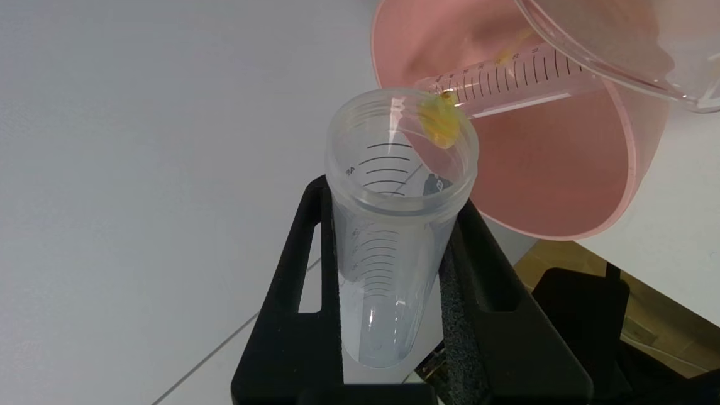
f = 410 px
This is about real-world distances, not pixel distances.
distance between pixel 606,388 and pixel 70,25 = 119.8 cm
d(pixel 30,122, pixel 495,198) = 25.9 cm
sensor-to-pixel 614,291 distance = 107.0 cm
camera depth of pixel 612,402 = 97.3 cm
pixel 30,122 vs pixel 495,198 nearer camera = Pixel 30,122
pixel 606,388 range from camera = 97.8 cm
